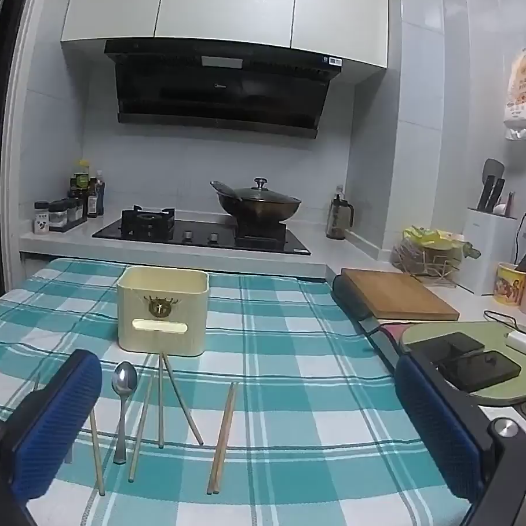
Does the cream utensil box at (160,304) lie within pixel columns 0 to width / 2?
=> yes
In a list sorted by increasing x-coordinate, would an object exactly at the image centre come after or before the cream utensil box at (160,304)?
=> after
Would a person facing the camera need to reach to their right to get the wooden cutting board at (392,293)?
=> no
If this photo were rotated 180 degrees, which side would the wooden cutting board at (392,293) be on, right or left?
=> left
